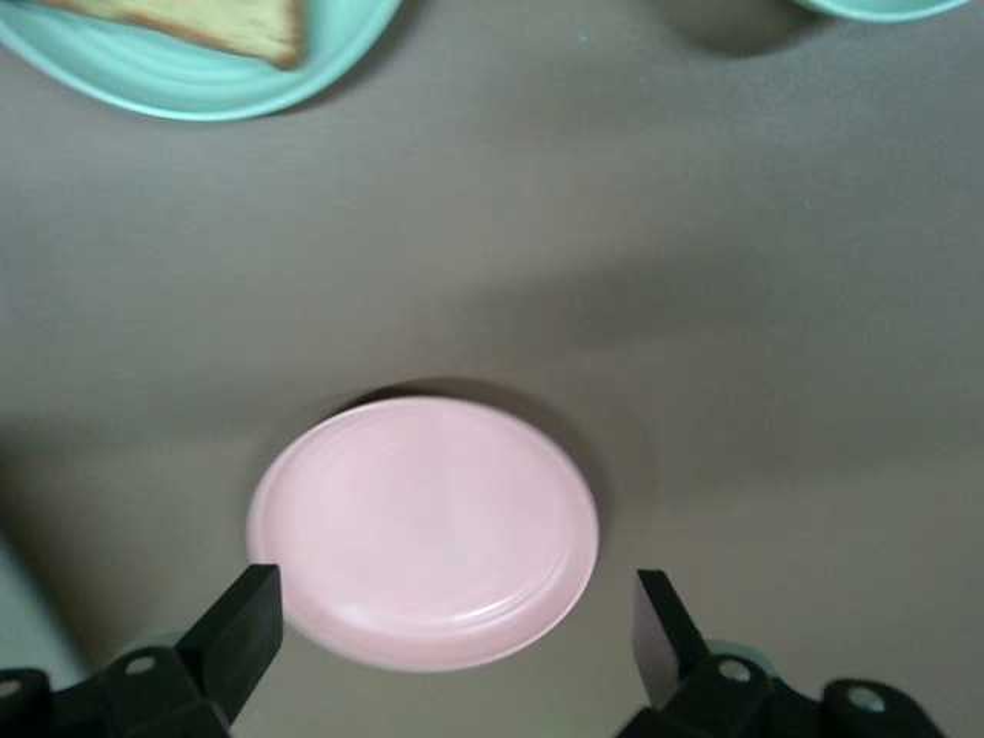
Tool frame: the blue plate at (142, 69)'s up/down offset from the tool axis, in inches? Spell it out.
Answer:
Up seven inches.
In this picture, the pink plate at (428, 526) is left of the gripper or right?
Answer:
Left.
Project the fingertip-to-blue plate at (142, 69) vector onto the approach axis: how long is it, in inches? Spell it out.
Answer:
Four inches.
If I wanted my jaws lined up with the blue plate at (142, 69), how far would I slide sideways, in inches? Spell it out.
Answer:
Left five inches.
